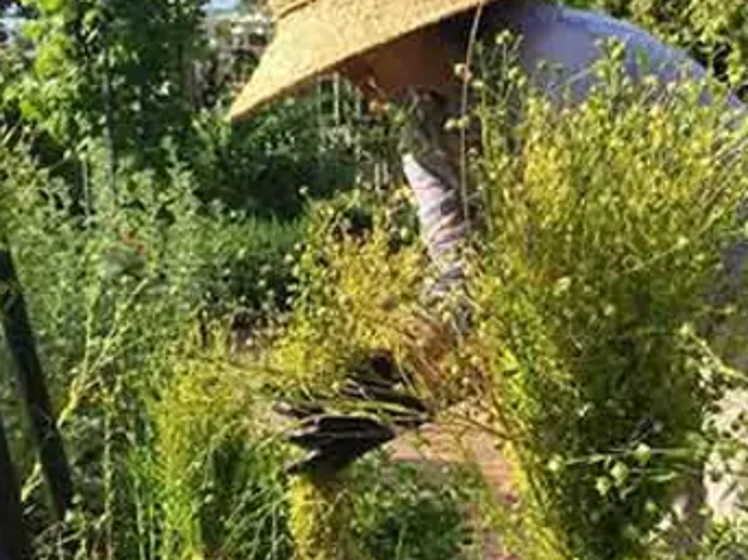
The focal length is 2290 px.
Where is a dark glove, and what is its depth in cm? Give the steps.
Position in the image: (354, 425)
Opposite edges: (288, 467), (404, 386)
Span in pixels = sqrt((404 - 288)^2 + (467 - 386)^2) = 141 px
Real span: about 15.8 cm
Distance from the camera = focal length * real span / span in pixels = 2290 * 15.8 / 141 = 256.6 cm
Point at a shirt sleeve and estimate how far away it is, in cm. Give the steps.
Position in the image: (441, 234)
Opposite edges: (413, 155), (461, 321)
Span in pixels = sqrt((461 - 413)^2 + (321 - 155)^2) = 173 px
Real span: about 20.7 cm
Distance from the camera = focal length * real span / span in pixels = 2290 * 20.7 / 173 = 274.0 cm
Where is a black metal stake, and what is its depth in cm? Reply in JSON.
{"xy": [64, 506], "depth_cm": 246.0}
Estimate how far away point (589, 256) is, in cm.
203.2
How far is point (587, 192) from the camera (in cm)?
202.9
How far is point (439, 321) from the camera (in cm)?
223.9
